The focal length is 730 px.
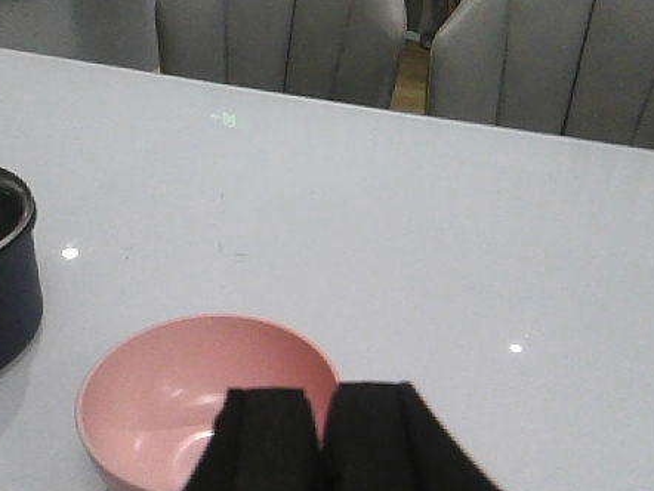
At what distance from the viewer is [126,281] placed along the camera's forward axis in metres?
0.554

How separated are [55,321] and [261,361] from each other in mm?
168

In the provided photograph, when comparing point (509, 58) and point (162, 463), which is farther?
point (509, 58)

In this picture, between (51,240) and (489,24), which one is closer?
(51,240)

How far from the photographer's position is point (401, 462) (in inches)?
3.80

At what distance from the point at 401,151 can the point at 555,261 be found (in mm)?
245

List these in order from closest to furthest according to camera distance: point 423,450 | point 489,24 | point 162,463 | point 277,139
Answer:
1. point 423,450
2. point 162,463
3. point 277,139
4. point 489,24

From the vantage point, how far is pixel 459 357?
0.505 m

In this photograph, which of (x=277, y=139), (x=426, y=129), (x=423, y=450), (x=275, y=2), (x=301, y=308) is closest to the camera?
(x=423, y=450)

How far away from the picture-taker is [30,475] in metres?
0.390

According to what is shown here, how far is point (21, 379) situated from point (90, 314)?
2.95 inches

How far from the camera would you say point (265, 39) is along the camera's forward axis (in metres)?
1.453

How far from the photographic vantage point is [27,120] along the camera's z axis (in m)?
0.821

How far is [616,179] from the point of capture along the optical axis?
778mm

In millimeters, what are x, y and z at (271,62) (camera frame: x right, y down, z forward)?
(-112, -369, 1468)

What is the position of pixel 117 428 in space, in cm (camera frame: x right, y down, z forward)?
(-11.1, 9.7, 38.6)

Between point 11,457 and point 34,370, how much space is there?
0.073 meters

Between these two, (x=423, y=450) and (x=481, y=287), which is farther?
(x=481, y=287)

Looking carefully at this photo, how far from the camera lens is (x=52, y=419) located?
1.398 ft

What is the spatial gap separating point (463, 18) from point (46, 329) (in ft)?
3.143

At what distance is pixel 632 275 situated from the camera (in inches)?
24.22

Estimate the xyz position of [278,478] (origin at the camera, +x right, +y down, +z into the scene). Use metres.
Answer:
(-0.006, 0.029, 0.091)

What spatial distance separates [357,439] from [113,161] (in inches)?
27.09
